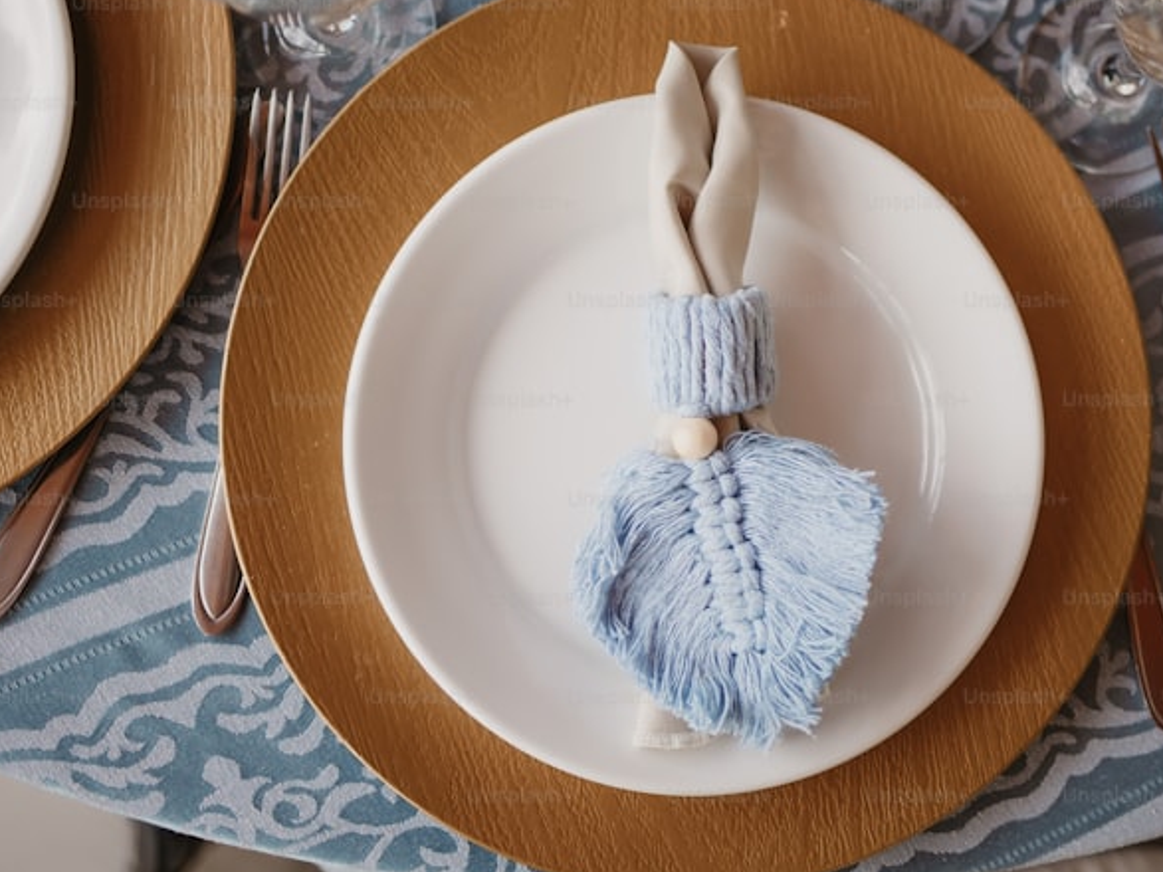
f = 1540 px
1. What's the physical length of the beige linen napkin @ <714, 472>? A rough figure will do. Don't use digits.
twenty-three centimetres
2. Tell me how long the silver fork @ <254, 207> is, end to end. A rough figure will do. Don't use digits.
twenty centimetres
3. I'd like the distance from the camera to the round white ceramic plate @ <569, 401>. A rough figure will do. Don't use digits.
fifty-five centimetres
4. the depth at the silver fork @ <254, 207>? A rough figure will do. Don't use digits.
fifty-six centimetres
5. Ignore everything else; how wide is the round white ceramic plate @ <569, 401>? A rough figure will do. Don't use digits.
twenty-four centimetres
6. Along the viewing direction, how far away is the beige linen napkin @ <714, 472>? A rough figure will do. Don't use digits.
fifty centimetres
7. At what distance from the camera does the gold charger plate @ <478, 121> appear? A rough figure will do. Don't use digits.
fifty-six centimetres
